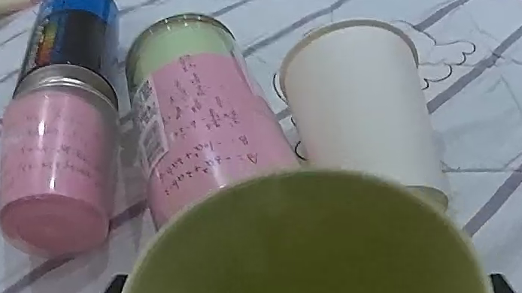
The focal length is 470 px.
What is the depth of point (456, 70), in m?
0.293
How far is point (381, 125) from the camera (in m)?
0.185
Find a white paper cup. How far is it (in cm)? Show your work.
Pixel: (351, 82)
Edge pixels: (300, 137), (425, 108)
Size in the image = √((425 - 300)² + (137 - 108)²) = 128 px
Actual size ≈ 5.7 cm
Distance = focal length × actual size / size in the image = 470 × 5.7 / 128 = 20.9 cm
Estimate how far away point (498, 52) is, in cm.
30.5
